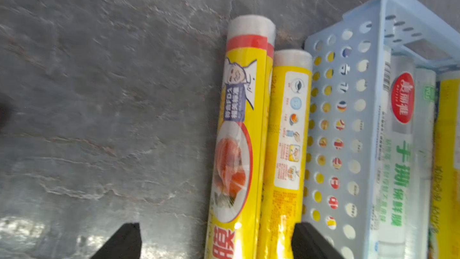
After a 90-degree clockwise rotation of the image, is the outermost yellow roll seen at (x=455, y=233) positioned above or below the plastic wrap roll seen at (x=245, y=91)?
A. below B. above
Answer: A. below
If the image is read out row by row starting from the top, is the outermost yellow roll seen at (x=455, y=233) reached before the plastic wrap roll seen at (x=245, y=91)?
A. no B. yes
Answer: A. no
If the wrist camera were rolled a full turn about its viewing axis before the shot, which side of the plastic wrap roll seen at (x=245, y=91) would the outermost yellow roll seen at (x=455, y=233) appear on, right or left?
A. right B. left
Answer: A. right
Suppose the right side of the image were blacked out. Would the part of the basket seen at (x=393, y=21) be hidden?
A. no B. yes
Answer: B. yes
